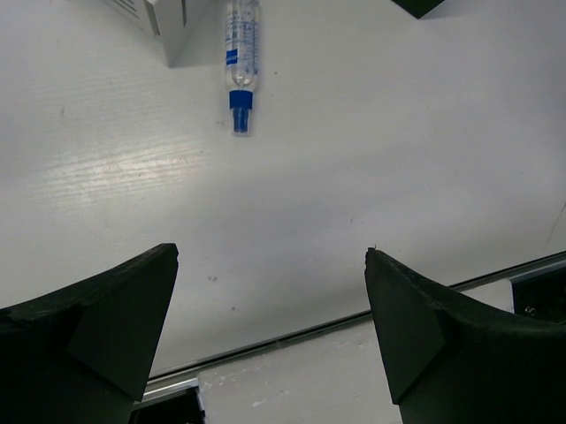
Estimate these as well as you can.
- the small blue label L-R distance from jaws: left by 4 cm
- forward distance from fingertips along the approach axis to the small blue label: 24 cm
